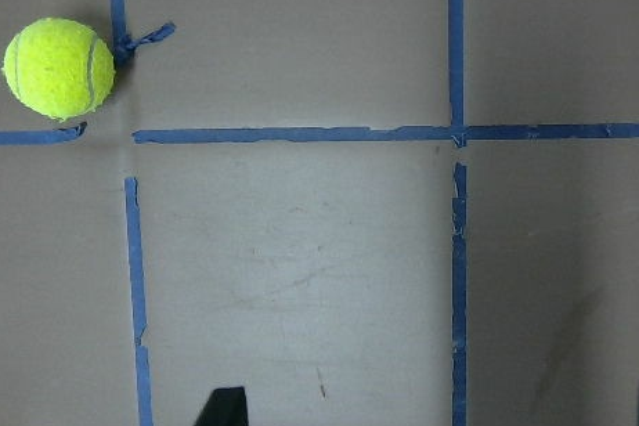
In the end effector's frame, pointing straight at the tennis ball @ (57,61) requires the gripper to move up.
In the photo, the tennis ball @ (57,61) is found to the left of the gripper.
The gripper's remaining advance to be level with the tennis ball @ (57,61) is 25.7cm.
